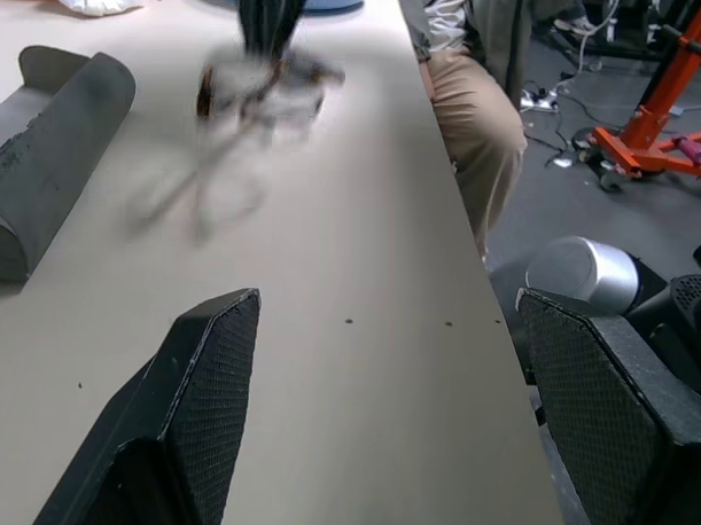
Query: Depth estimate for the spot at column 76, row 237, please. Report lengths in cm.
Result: approximately 17.4 centimeters
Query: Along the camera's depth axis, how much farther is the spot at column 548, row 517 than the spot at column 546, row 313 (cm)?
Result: approximately 2.6 centimeters
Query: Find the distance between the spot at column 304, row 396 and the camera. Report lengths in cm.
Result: approximately 13.3 centimeters
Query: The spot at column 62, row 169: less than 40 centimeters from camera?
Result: yes
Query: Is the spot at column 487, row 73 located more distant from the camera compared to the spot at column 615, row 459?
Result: yes
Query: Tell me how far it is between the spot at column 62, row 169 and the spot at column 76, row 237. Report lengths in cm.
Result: approximately 3.5 centimeters
